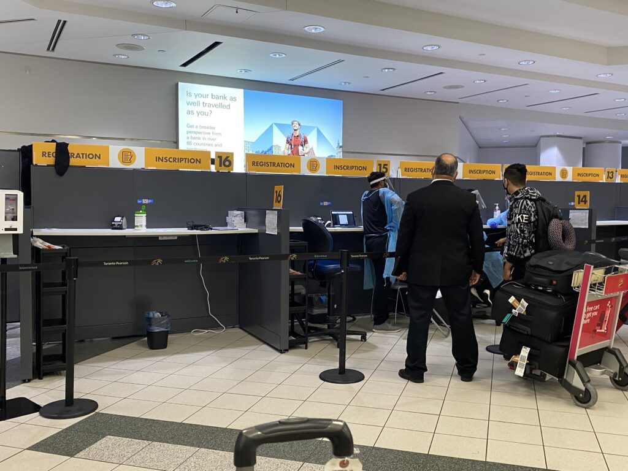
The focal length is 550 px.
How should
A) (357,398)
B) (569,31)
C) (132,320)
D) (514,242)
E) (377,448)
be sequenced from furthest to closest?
(569,31) → (132,320) → (514,242) → (357,398) → (377,448)

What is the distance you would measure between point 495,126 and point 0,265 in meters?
11.1

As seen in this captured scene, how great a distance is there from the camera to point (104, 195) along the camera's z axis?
4852 millimetres

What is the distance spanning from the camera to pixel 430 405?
3277 mm

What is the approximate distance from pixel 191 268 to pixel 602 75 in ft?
22.3

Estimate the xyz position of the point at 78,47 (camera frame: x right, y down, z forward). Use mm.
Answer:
(-2800, -2232, 6551)

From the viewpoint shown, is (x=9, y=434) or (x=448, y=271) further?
(x=448, y=271)

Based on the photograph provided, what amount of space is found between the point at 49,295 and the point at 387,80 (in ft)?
19.8

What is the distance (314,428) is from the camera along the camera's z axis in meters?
1.09

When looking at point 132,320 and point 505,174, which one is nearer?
point 505,174

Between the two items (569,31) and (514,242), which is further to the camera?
(569,31)

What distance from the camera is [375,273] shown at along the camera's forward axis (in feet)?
17.8

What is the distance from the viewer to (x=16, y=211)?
3385mm

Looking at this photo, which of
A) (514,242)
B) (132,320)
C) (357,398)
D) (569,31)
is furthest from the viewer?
(569,31)

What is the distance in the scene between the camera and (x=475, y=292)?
6.08 meters

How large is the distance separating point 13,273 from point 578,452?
4710 millimetres

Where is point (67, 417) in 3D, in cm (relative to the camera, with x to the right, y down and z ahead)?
(-135, 100, 303)

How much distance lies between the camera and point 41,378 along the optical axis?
3.74m

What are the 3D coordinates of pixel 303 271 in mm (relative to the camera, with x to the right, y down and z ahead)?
(-97, 329, 4973)

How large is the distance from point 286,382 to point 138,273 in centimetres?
197

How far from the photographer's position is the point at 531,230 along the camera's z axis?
3947 millimetres

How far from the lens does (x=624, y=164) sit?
55.4 feet

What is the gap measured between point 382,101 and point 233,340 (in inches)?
230
